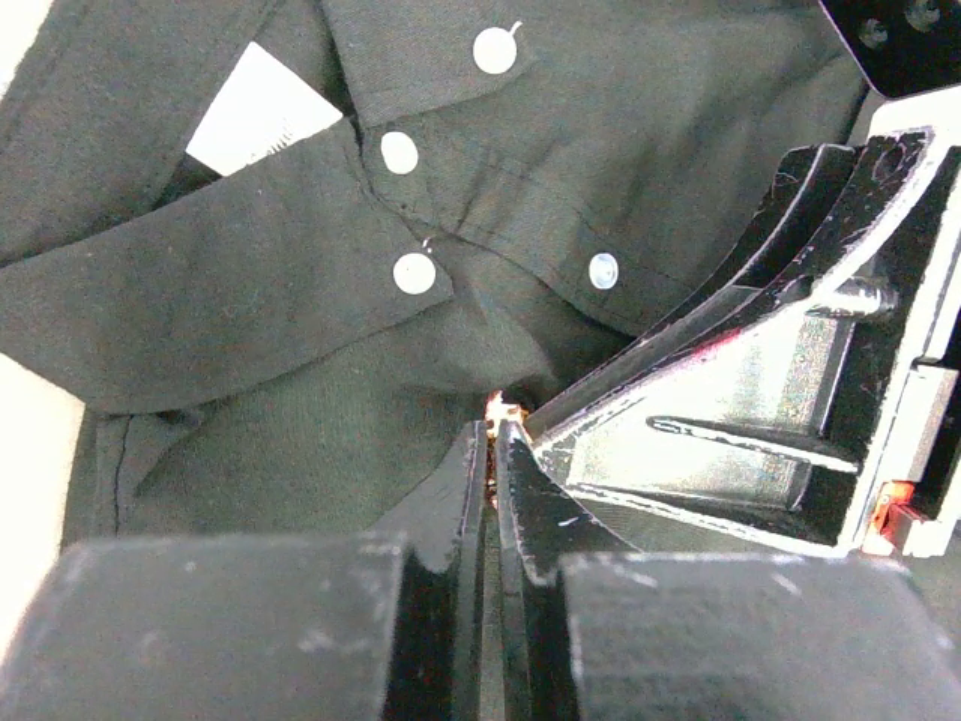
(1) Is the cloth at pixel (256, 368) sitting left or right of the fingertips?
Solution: Left.
